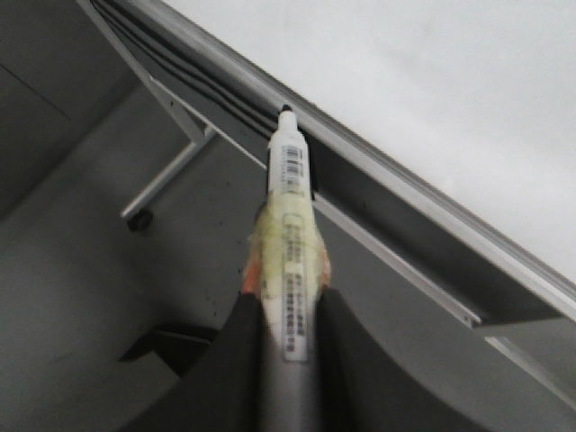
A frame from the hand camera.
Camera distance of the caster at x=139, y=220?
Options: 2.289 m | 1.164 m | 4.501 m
1.164 m
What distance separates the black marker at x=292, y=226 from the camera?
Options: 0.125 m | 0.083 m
0.125 m
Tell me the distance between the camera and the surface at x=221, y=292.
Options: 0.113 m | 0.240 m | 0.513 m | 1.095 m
1.095 m
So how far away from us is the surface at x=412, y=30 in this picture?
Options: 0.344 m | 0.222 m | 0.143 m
0.222 m
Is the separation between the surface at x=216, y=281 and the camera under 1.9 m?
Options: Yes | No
Yes
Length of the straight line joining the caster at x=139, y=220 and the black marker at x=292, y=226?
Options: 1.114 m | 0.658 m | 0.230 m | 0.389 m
1.114 m
